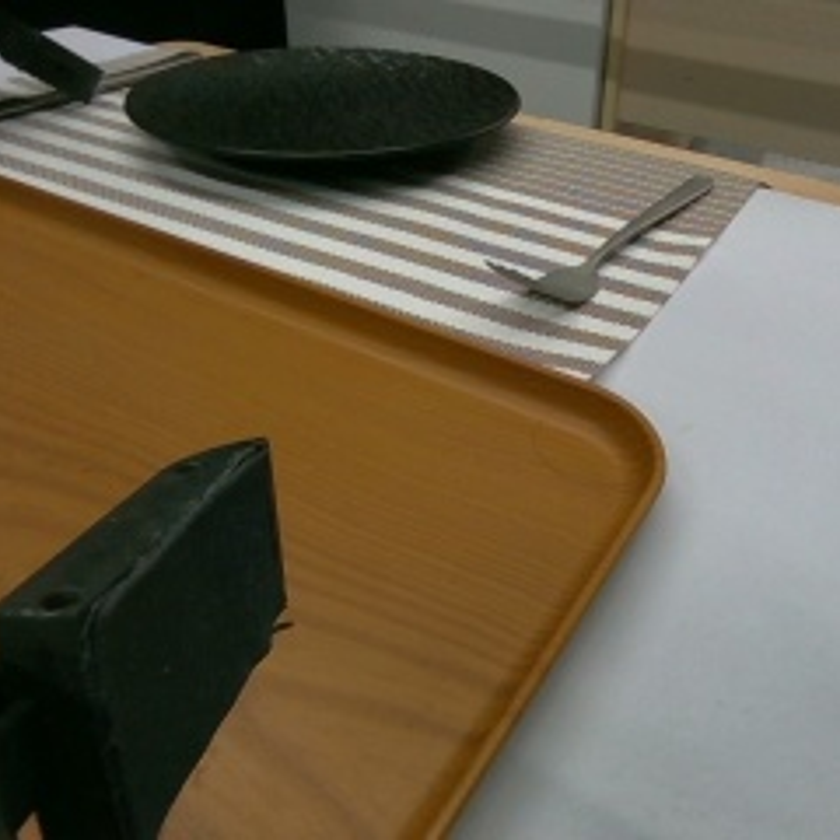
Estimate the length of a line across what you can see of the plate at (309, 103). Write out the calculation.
True span ≈ 20.2 cm
Edge pixels: (127, 105), (519, 105)
Span in the image = 519 - 127 = 392 px
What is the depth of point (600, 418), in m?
0.223
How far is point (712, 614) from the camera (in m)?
0.179
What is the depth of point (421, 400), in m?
0.232
